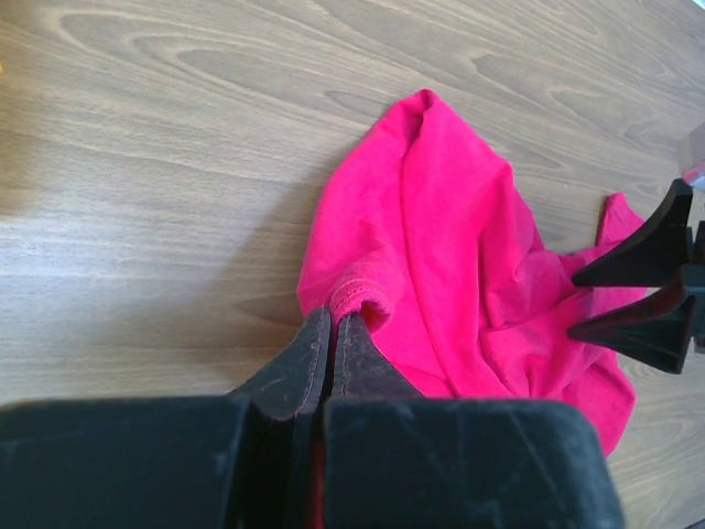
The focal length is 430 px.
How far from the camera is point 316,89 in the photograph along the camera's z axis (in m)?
0.292

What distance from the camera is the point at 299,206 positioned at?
280mm

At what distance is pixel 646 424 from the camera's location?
0.475 m

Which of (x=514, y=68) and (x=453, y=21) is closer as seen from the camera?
(x=453, y=21)

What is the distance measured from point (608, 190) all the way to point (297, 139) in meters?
0.364

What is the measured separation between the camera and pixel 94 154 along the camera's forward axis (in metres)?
0.223

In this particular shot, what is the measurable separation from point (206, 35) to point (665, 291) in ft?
1.081

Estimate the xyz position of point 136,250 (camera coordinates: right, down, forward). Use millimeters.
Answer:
(-118, -11, 230)

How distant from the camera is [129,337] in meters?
0.226

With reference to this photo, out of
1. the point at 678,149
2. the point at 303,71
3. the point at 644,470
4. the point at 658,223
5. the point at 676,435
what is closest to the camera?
the point at 303,71

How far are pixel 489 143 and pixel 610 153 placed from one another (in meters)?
0.194

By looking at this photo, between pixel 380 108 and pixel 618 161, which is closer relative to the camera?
pixel 380 108

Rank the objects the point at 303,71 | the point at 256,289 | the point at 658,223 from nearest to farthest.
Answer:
the point at 256,289
the point at 303,71
the point at 658,223

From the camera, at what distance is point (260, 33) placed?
10.80 inches

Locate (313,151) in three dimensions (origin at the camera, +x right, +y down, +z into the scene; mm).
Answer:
(-28, -80, 288)

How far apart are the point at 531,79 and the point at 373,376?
0.418 metres

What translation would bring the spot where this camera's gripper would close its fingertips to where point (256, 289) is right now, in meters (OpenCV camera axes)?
(-0.055, -0.005, 0.113)

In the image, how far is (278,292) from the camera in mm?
269

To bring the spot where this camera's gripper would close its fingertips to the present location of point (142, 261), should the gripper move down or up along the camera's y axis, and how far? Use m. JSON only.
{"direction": "up", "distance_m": 0.021}

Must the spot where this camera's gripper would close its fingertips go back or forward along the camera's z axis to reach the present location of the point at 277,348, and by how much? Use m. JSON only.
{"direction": "forward", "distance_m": 0.116}

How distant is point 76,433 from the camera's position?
1.28 inches

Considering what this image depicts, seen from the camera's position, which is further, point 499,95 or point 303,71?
point 499,95

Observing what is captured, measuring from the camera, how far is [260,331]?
0.858 feet

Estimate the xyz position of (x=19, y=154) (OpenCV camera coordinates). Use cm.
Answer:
(-16.3, -5.6, 20.7)

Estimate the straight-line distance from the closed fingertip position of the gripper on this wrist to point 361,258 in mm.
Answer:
108

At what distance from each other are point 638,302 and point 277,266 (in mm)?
250

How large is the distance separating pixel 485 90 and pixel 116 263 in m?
0.323
